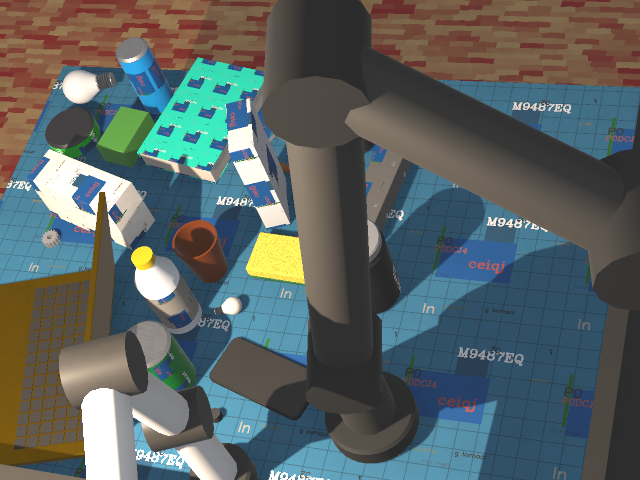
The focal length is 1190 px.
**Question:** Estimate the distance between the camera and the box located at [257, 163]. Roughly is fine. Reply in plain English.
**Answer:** The box located at [257, 163] has a depth from the camera of 1.6 meters.

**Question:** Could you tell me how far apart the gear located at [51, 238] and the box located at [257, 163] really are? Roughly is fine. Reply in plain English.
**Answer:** The straight-line distance between the gear located at [51, 238] and the box located at [257, 163] is 0.4 meters.

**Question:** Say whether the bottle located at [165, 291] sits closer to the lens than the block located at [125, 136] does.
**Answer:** Yes

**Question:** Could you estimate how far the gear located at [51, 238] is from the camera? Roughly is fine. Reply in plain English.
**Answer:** In camera coordinates, the gear located at [51, 238] has a depth of 1.9 meters.

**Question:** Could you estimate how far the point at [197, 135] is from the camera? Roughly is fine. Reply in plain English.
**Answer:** The depth of the point at [197, 135] is 1.9 meters.

